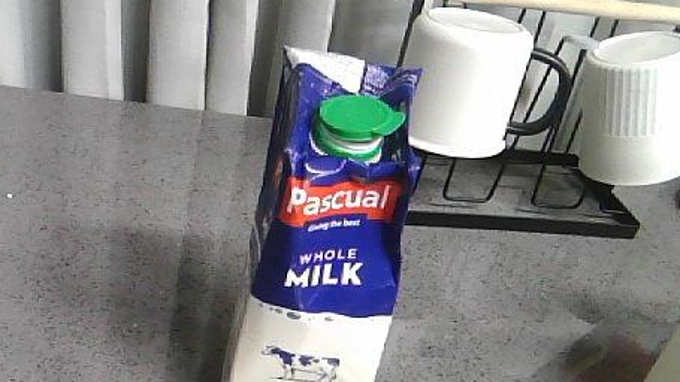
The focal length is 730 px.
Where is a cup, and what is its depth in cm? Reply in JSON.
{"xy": [471, 52], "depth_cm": 52.0}
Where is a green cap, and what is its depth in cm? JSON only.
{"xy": [351, 124], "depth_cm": 29.9}
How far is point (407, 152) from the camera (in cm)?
30.3
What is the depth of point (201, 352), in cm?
46.0
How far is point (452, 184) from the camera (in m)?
0.675
